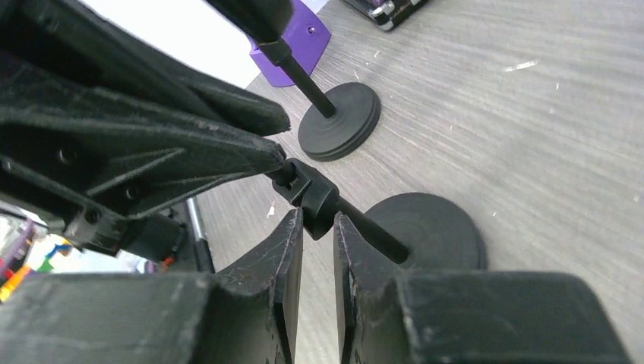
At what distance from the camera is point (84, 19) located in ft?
0.340

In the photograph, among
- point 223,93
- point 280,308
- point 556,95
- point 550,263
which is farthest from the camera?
point 556,95

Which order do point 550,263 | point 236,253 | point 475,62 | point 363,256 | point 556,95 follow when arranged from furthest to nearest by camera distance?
point 236,253 → point 475,62 → point 556,95 → point 550,263 → point 363,256

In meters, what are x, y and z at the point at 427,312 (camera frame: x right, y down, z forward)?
(0.010, 0.013, 0.032)

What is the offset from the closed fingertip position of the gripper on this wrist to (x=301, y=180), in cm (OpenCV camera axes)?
(-0.7, -1.8, -0.1)

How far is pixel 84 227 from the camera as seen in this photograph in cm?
14.0

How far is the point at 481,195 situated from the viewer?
25.1cm

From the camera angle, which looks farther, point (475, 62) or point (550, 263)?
point (475, 62)

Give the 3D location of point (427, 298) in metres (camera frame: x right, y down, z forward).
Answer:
(0.010, 0.011, 0.032)

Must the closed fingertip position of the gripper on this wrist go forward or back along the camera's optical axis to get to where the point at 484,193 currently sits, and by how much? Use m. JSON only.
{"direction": "forward", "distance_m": 0.101}

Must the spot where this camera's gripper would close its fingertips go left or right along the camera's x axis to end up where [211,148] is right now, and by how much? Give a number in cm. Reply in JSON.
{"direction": "left", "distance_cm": 3.9}

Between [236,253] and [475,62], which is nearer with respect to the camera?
[475,62]

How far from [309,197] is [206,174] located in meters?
0.045

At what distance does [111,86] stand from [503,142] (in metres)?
0.265

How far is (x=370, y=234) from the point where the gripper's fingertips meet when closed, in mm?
52

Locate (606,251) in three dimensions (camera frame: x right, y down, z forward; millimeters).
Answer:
(165, 40, 190)

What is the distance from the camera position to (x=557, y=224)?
0.212 m

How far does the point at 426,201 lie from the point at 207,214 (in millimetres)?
324

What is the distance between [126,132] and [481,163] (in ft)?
0.812

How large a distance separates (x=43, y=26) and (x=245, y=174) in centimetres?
7.8

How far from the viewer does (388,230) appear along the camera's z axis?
26.4 cm

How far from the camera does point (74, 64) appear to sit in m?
0.105

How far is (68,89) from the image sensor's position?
0.341ft

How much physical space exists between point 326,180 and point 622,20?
0.286 meters

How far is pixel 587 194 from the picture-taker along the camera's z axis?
0.210m

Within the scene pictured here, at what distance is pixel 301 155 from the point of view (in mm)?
407

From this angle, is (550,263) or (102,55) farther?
(550,263)
